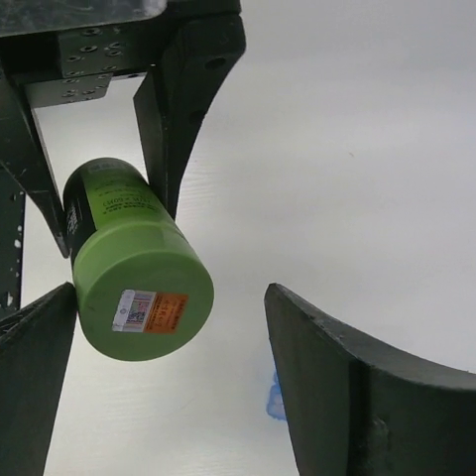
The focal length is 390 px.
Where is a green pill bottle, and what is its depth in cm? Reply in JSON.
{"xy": [145, 292], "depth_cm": 13.6}
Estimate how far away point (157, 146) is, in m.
0.18
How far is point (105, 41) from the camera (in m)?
0.13
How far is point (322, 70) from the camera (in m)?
0.47
